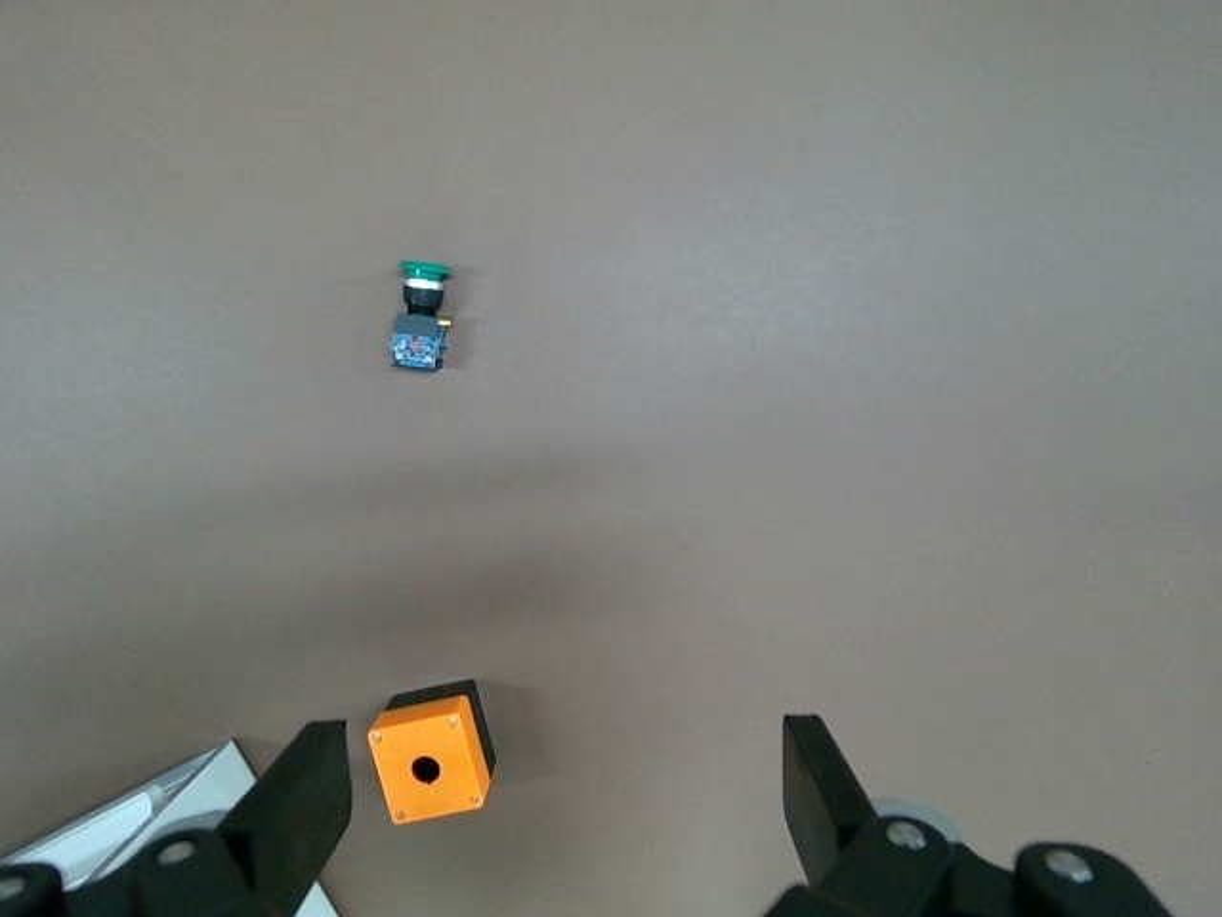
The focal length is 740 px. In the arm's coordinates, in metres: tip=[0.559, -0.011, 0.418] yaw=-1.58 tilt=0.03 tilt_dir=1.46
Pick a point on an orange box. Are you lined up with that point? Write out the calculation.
Orange box: pixel (430, 740)
Going straight down, the gripper lands at: (615, 475)
Error right in the image ≈ -0.140 m
Error up in the image ≈ -0.192 m
Image right, in the arm's axes = (cos(yaw), sin(yaw)) = (cos(-1.58), sin(-1.58)) = (-0.009, -1.000)
Image up, in the arm's axes = (-sin(yaw), cos(yaw)) = (1.000, -0.009)
Move = error right * image right + error up * image up = -0.140 * (-0.009, -1.000) + (-0.192) * (1.000, -0.009) = (-0.191, 0.142) m
New position = tip + move = (0.559, -0.011) + (-0.191, 0.142) = (0.368, 0.131) m
Length of the move = sqrt((-0.191)^2 + 0.142^2) = 0.238 m
Lined up (within 0.02 m)? 0.238 >= 0.02, so no
